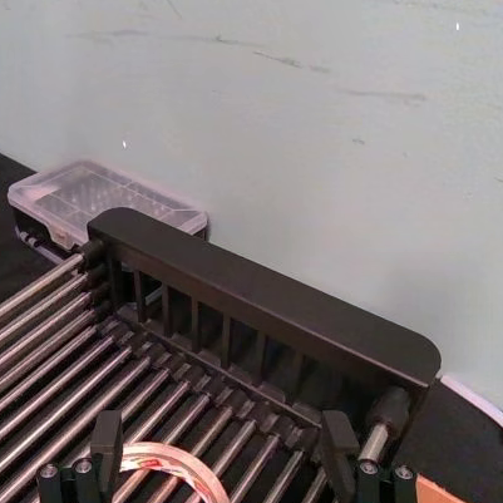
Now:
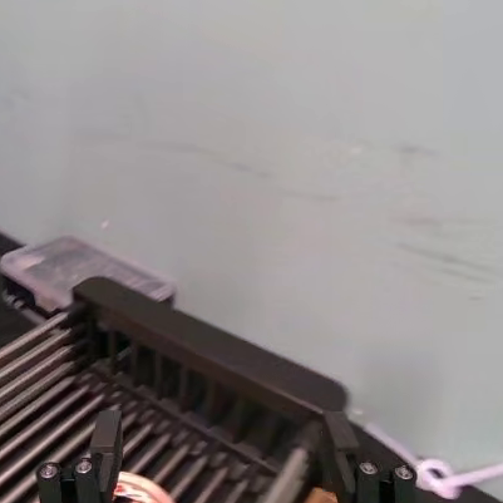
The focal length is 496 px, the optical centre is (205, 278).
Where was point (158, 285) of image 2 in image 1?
[190, 214]
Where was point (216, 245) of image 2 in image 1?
[258, 164]
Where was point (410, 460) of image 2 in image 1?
[497, 419]
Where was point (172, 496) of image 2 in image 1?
[214, 470]
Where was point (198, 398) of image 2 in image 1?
[244, 346]
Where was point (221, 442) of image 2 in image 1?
[272, 402]
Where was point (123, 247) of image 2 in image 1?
[147, 171]
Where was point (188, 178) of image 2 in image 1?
[223, 81]
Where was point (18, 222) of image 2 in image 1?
[27, 145]
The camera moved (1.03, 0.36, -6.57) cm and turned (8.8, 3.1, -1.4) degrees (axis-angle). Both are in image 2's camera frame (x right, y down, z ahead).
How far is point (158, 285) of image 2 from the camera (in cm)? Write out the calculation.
In image 1: (190, 214)
Lens distortion: small
With the camera's turn undone = (190, 214) rotated by (-8.8, -3.1, 1.4) degrees = (164, 290)
Shift in x = 164 − 158 = 6 px, too small to triangulate
Depth ≈ 46.2 cm
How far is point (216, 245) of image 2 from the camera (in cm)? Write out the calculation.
In image 1: (258, 164)
Lens distortion: small
With the camera's turn undone = (258, 164) rotated by (-8.8, -3.1, 1.4) degrees = (232, 243)
Shift in x = 232 − 216 = 16 px
Pixels from centre = 232 − 205 = 27 px
Depth = (focal length × move right − pixels from centre × move ahead) / shift = (496 × 1.03 − 27 × (-6.57)) / 16 = (510.88 − (-177.39)) / 16 = 688.27 / 16 = 43.0 cm
